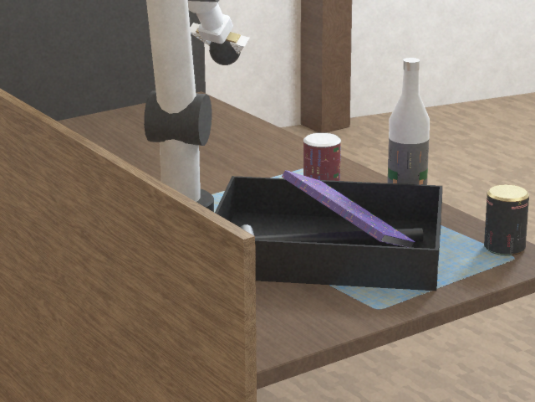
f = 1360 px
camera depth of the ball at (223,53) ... 9 ft
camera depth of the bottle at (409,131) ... 8 ft
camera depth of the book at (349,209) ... 8 ft
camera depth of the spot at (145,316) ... 7 ft
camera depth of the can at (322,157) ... 9 ft
